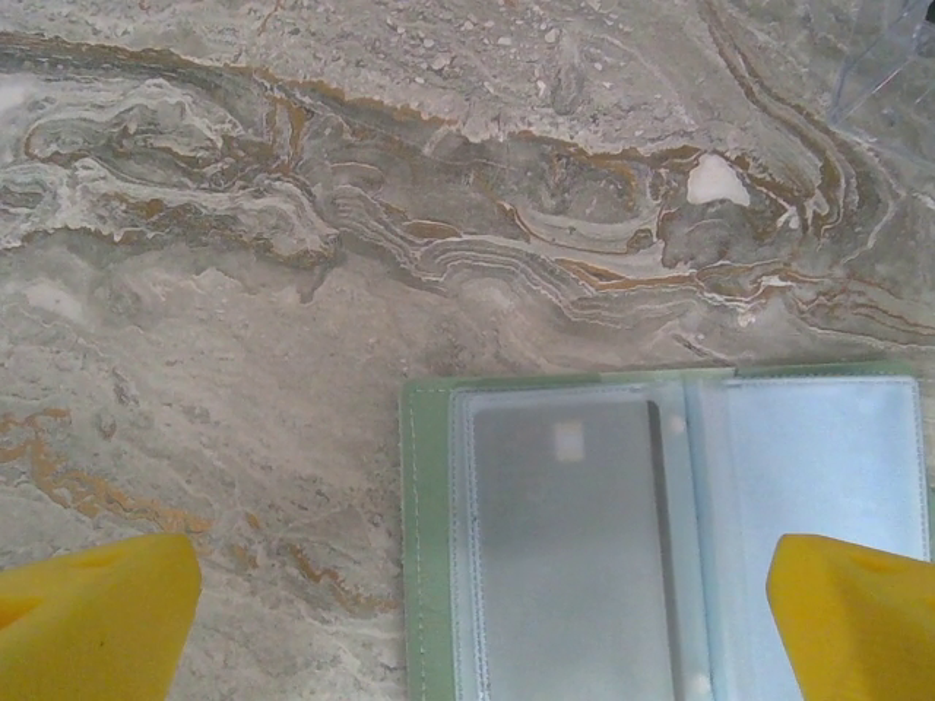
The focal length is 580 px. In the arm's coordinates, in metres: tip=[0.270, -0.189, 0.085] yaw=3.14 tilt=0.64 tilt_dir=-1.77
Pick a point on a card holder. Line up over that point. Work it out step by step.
Card holder: pixel (818, 482)
Spot straight below the gripper: (448, 522)
Gap right in the image: about 0.113 m
Gap up in the image: about 0.009 m
Image right, in the arm's axes = (cos(yaw), sin(yaw)) = (cos(3.14), sin(3.14)) = (-1.000, 0.002)
Image up, in the arm's axes = (-sin(yaw), cos(yaw)) = (-0.002, -1.000)
Move = gap right * image right + gap up * image up = 0.113 * (-1.000, 0.002) + 0.009 * (-0.002, -1.000) = (-0.113, -0.009) m
Target = tip + move = (0.270, -0.189) + (-0.113, -0.009) = (0.157, -0.198) m
Distance to move = sqrt((-0.113)^2 + (-0.009)^2) = 0.113 m
Lined up already (within 0.02 m)? 0.113 >= 0.02, so no
